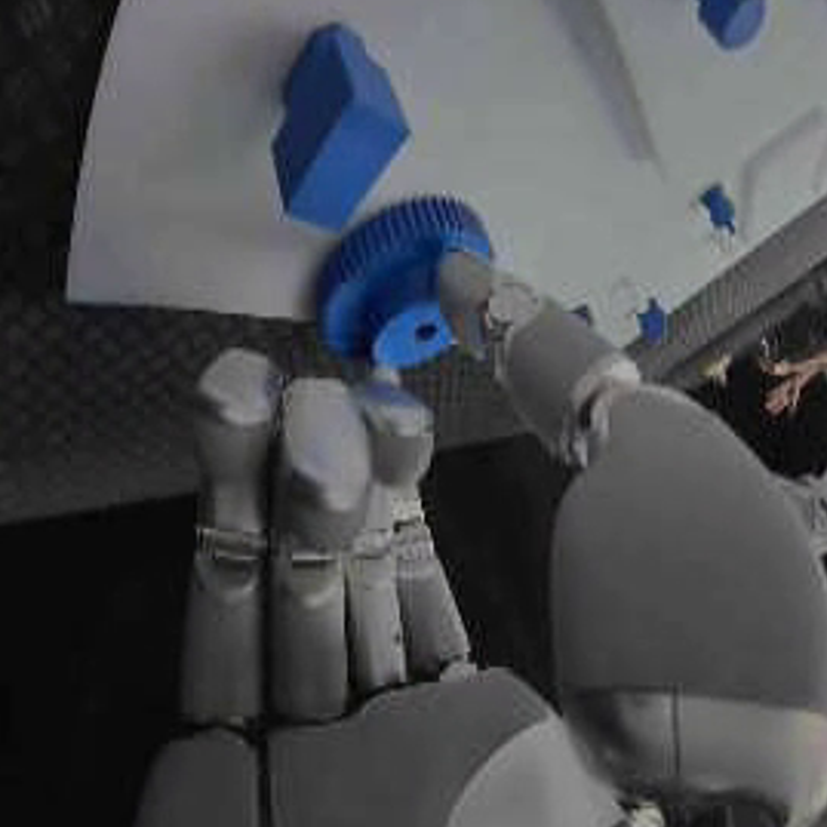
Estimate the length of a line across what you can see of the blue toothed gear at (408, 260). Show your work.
Physical span ~ 5.0 cm
Opposite edges: (362, 357), (439, 197)
Span in pixels = sqrt((439 - 362)**2 + (357 - 197)**2) = 178 px
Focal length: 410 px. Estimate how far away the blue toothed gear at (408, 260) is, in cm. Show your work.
Distance = focal length * physical span / span in pixels = 410 * 5.0 / 178 = 11.5 cm
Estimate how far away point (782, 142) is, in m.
0.154
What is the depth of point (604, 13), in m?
0.076
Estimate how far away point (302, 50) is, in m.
0.061
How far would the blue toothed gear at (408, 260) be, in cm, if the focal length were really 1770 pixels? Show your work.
Distance = focal length * physical span / span in pixels = 1770 * 5.0 / 178 = 49.7 cm
